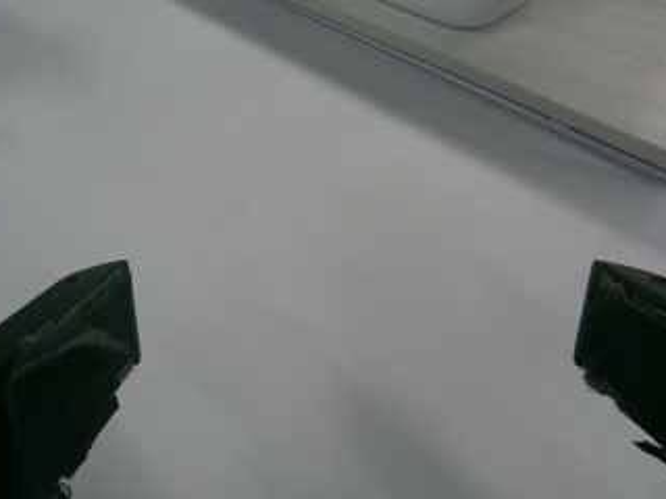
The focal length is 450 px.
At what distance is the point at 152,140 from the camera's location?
23.9cm

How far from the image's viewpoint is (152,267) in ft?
0.63

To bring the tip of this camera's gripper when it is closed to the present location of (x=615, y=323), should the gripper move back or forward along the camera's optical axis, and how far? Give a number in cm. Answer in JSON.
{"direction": "back", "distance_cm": 3.1}

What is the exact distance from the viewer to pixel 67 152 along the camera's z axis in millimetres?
234

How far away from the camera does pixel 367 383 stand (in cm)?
16.3

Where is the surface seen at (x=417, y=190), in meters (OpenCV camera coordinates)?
(0.040, -0.028, 0.216)

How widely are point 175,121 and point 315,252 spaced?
0.391 ft

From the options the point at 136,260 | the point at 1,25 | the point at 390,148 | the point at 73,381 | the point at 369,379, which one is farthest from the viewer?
the point at 1,25

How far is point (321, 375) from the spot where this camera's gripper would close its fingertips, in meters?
0.07

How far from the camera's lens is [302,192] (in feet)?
0.71

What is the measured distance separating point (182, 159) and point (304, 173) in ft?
0.21

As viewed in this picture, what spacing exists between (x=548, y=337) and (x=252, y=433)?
0.373 ft

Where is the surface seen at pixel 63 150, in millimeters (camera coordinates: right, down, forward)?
(-144, -53, 235)

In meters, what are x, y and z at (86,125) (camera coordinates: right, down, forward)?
(-0.138, -0.069, 0.247)

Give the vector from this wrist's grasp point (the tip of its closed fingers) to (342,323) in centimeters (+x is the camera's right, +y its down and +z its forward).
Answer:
(-0.1, 2.2, 6.4)

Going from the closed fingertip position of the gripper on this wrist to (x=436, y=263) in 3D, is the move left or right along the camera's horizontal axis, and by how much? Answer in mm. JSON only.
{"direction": "right", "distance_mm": 39}

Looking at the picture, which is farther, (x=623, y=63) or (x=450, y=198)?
(x=623, y=63)

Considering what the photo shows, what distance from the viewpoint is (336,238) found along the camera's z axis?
20.0 centimetres

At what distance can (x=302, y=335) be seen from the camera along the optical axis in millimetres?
174

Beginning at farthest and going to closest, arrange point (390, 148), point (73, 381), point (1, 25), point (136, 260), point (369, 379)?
point (1, 25) > point (390, 148) > point (136, 260) > point (369, 379) > point (73, 381)

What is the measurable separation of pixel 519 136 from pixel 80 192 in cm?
22.3

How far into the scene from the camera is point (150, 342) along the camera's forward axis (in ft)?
0.56

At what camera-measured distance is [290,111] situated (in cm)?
25.2

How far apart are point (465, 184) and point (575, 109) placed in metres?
0.07

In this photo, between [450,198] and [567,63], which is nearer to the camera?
[450,198]

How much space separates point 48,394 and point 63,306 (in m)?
0.01

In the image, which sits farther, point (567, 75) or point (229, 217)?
point (567, 75)
